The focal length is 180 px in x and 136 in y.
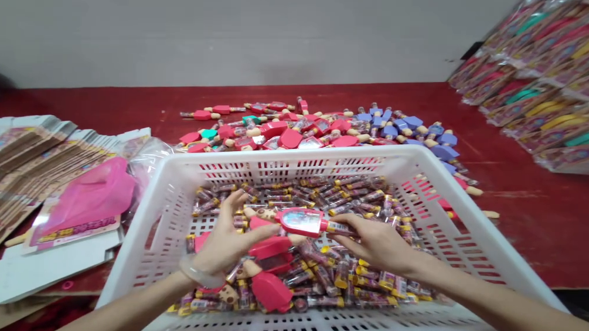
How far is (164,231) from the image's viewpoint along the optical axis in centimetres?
32.9

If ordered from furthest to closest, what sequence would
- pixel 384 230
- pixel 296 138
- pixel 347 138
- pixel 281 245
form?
pixel 347 138 > pixel 296 138 > pixel 281 245 > pixel 384 230

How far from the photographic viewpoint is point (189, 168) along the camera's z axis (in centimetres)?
44.1

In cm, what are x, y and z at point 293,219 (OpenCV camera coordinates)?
(-0.4, 12.1, 30.2)

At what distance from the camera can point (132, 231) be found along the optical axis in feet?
0.860

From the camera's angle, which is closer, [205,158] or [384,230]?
[384,230]

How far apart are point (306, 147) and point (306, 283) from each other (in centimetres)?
42.1

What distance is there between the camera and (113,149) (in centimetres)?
59.2

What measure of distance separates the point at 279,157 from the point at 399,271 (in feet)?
1.109

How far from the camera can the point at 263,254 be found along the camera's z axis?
0.335 meters

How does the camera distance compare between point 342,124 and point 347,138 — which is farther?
point 342,124

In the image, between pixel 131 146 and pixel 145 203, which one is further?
pixel 131 146

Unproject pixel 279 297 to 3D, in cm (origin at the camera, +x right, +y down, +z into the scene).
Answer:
(-2.7, 30.5, 29.0)

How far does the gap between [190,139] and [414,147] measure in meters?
0.688

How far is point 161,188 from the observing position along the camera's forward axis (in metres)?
0.335

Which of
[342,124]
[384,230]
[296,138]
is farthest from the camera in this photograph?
[342,124]

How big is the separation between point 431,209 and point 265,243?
0.375m

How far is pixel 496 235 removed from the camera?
12.53 inches

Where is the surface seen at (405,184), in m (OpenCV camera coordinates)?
(0.286, 0.070, 0.516)

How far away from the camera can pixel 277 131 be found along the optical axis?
21.06 inches

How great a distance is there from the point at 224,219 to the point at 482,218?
16.71 inches

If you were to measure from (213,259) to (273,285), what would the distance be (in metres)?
0.185

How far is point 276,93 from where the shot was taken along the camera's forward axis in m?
1.008
